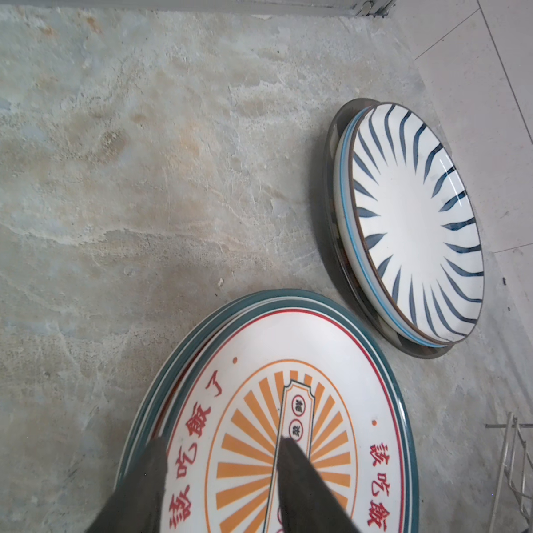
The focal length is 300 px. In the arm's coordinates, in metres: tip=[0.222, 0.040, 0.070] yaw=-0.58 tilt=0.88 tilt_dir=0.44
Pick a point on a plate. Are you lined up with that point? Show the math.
Plate: at (406, 220)
Where the gripper would land if lowered straight down: (178, 428)
Error right in the image ≈ 0.208 m
Error up in the image ≈ 0.135 m
Image right, in the arm's axes = (cos(yaw), sin(yaw)) = (cos(-0.58), sin(-0.58)) = (0.836, -0.548)
Image up, in the arm's axes = (-sin(yaw), cos(yaw)) = (0.548, 0.836)
Move = error right × image right + error up × image up = 0.208 × (0.836, -0.548) + 0.135 × (0.548, 0.836) = (0.248, -0.001) m
Goal = tip + move = (0.222, 0.040) + (0.248, -0.001) = (0.470, 0.039) m
Distance to move = √(0.248² + (-0.001)²) = 0.248 m
Lined up (within 0.02 m)? 0.248 ≥ 0.02, so no
